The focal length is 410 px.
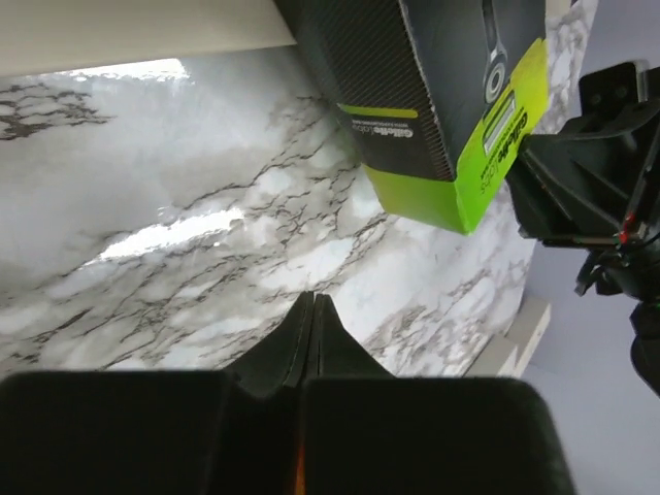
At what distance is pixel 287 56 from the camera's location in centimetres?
18.8

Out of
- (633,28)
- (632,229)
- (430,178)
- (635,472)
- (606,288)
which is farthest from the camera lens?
(635,472)

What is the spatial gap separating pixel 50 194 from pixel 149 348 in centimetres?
7.9

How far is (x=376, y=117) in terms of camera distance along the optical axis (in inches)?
6.58

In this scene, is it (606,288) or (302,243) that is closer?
(302,243)

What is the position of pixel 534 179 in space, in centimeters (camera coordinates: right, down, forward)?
(12.4, -4.4, 24.6)

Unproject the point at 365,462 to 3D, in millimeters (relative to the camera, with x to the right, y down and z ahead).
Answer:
(2, 15, 29)

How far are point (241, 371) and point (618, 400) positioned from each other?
2.394 ft

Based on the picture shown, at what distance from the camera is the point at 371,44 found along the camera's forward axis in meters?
0.135

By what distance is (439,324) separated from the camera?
1.364 feet

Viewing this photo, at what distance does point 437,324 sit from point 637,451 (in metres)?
0.474

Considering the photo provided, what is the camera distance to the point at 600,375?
619 mm

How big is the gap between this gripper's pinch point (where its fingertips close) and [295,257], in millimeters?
88

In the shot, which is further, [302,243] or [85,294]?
[302,243]

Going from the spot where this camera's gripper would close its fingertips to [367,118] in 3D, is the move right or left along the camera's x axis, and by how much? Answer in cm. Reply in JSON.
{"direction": "right", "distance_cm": 2.1}

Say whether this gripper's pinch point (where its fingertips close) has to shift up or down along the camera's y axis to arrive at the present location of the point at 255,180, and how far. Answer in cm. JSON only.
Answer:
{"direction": "up", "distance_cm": 5.4}

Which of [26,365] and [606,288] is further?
[606,288]

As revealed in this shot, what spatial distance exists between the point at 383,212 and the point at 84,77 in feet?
0.634

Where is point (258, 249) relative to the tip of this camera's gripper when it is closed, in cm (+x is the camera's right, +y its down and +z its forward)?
(-3.3, -2.1, 6.3)

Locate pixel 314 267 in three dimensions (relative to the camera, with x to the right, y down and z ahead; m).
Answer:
(-0.011, 0.009, 0.248)

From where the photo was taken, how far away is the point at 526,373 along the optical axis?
70.3cm

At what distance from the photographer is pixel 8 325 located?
140mm

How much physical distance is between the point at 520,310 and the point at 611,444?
0.266 meters

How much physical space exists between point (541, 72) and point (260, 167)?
155 millimetres

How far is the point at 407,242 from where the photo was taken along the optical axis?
32.0 centimetres

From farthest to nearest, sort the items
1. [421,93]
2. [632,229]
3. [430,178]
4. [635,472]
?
1. [635,472]
2. [632,229]
3. [430,178]
4. [421,93]

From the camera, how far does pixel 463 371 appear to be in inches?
20.41
